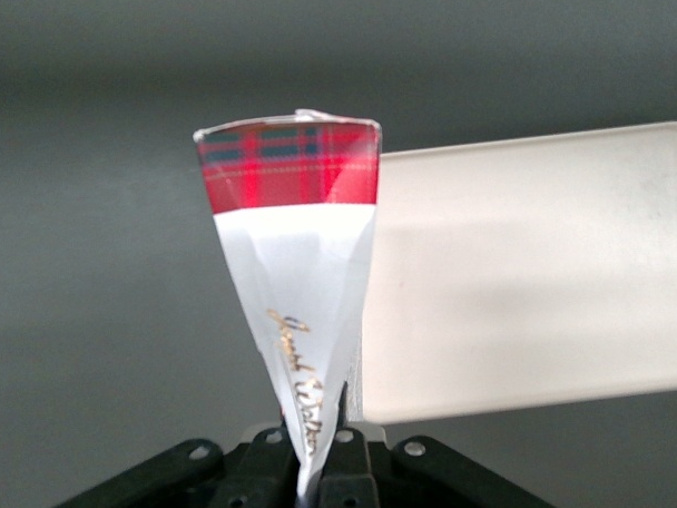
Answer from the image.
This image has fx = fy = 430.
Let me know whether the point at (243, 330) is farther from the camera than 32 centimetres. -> Yes.
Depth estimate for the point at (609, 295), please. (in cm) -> 42.2 centimetres.
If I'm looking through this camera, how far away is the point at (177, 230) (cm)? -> 42.7 centimetres.
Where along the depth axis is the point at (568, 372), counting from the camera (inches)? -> 16.8 inches.
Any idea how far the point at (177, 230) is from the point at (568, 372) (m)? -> 0.416 metres.
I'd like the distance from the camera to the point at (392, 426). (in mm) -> 435 millimetres.
